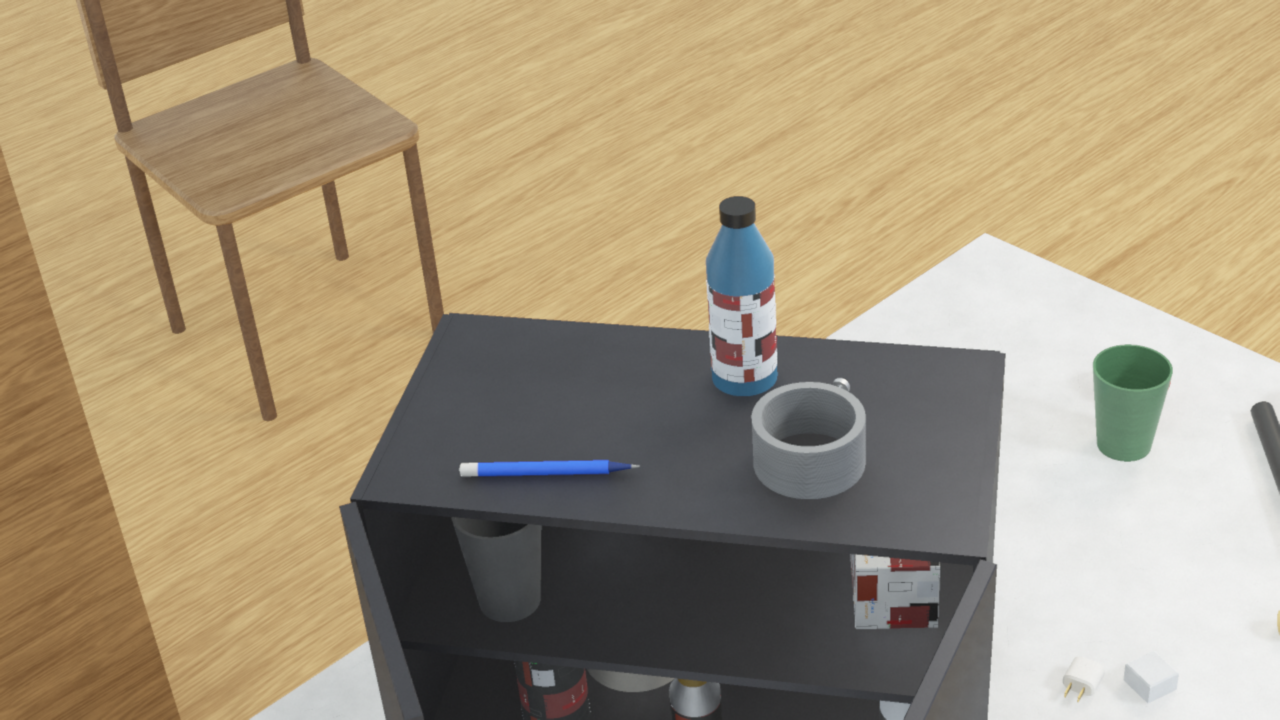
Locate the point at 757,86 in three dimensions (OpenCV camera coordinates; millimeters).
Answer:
(276, -643, 4366)

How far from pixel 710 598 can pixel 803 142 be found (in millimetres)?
2627

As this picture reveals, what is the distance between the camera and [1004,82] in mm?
4301

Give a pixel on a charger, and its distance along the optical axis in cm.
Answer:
(1083, 677), 172.6 cm

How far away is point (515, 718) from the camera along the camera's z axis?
1.75m

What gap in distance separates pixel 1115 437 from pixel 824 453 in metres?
0.64

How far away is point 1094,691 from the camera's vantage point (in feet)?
5.66

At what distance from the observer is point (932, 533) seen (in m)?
1.44

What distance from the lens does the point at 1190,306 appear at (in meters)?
3.55

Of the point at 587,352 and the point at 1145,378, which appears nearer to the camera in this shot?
the point at 587,352

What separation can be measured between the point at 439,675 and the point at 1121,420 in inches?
30.00

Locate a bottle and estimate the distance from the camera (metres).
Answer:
(741,303), 1.537 metres

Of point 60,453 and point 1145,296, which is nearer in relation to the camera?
point 60,453

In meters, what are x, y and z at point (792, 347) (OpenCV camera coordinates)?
(0.135, -0.011, 1.647)

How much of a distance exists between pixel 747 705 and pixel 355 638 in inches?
53.82

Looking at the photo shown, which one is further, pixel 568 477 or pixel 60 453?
pixel 60 453

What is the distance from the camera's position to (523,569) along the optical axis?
158.5cm

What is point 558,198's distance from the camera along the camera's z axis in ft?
13.20

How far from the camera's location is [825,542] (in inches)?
56.71
